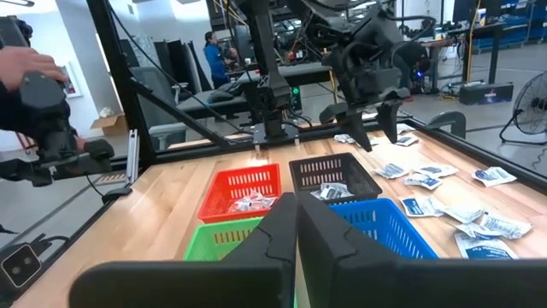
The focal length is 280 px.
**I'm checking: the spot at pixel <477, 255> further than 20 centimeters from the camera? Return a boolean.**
True

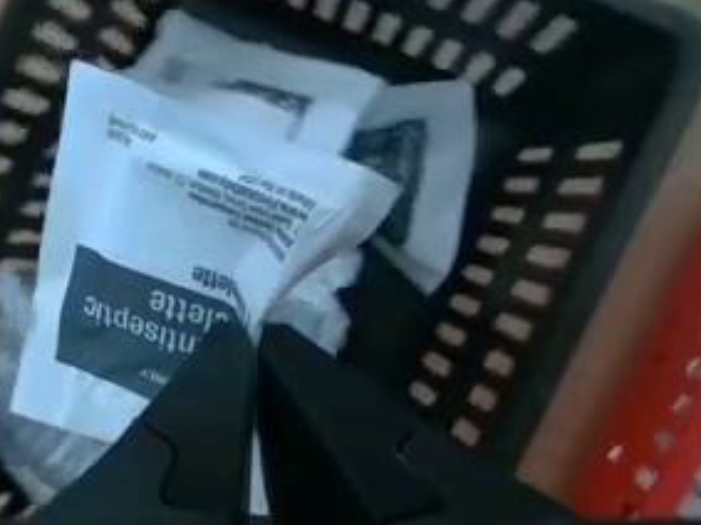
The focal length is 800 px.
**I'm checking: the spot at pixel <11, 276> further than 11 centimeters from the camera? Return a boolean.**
True

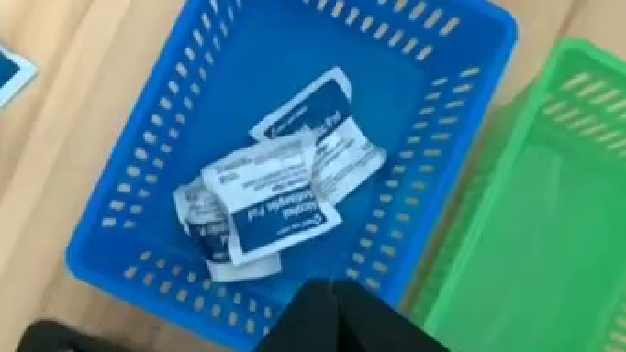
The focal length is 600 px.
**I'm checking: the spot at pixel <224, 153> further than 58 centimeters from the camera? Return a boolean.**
False

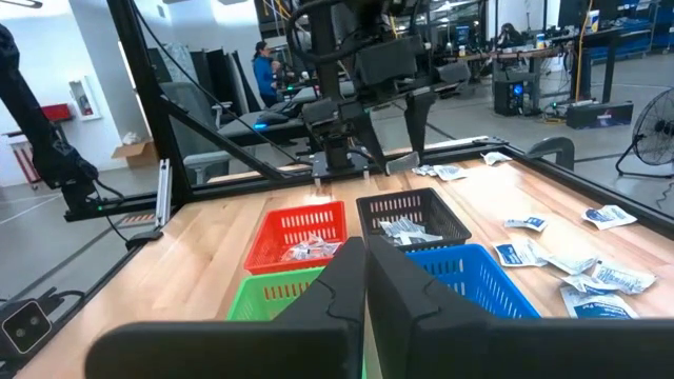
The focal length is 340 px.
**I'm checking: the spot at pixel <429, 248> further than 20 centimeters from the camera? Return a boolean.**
True

